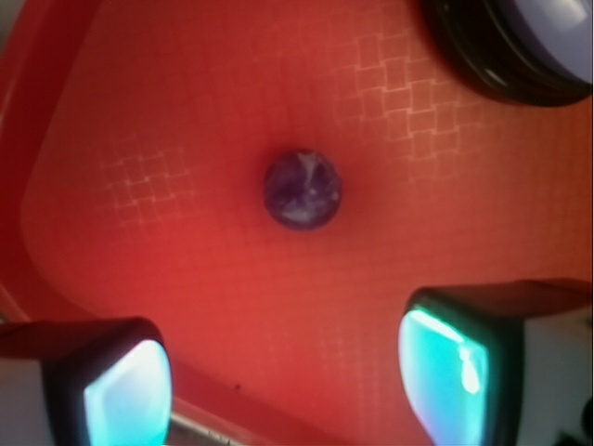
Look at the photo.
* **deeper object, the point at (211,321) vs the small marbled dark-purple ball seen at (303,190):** The point at (211,321).
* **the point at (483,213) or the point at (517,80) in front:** The point at (517,80).
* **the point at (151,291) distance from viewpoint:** 13.5 centimeters.
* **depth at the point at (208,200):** 11.9 centimeters.
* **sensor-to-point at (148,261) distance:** 13.0 centimeters.
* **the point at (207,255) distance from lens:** 12.8 centimeters.
